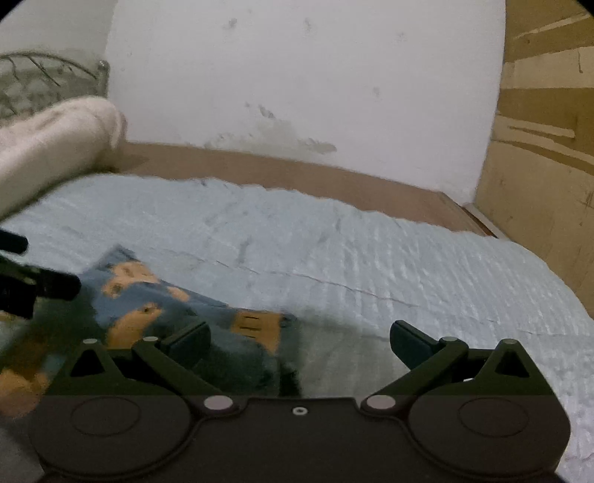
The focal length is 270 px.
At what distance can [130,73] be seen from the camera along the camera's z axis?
121.7 centimetres

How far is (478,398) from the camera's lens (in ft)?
0.16

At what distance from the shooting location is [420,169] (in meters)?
1.21

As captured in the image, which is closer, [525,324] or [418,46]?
[525,324]

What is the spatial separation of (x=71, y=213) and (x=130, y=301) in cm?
38.0

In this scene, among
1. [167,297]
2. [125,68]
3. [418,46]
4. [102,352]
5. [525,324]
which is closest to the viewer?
[102,352]

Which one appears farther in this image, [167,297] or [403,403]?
[167,297]

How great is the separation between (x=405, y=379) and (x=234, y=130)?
1453 millimetres

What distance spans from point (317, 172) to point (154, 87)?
3.753 ft

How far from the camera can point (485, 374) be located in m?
0.06

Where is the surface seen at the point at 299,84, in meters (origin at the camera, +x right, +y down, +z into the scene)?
(-0.011, -0.800, 1.147)

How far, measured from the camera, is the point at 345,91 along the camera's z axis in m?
1.12

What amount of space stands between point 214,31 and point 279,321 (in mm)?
1547

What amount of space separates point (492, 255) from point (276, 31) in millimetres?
1327

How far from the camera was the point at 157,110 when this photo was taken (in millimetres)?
1309

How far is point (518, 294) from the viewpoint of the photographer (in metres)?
0.34

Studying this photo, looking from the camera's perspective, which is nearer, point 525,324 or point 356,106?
point 525,324

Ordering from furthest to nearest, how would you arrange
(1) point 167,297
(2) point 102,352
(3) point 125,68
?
(3) point 125,68 → (1) point 167,297 → (2) point 102,352

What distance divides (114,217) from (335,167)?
104.2cm

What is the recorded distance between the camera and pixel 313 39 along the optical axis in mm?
1027

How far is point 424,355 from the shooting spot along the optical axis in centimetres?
10.0

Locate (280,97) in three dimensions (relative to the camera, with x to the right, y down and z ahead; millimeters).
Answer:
(-100, -750, 1189)

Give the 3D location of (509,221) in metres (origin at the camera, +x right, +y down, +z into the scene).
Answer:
(0.801, -0.125, 0.846)
